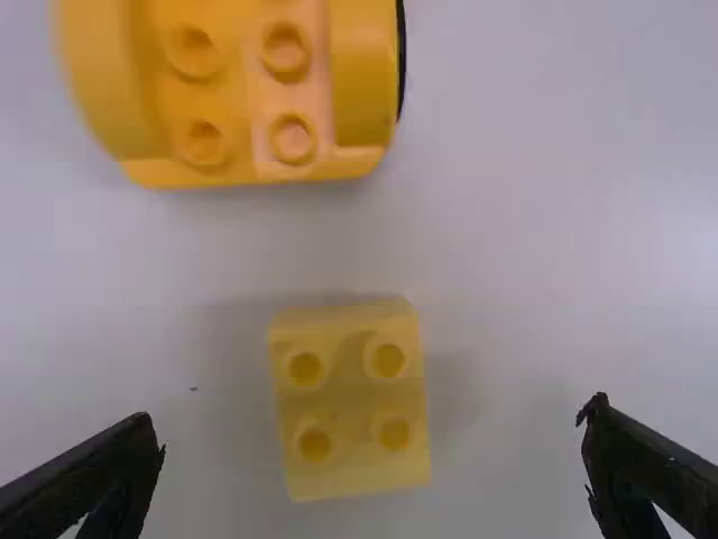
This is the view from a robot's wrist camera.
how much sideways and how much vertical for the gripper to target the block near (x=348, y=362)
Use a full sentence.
Depth aside, aligning with the block near (x=348, y=362) needs a move of 0.5 cm left and 1.7 cm up.
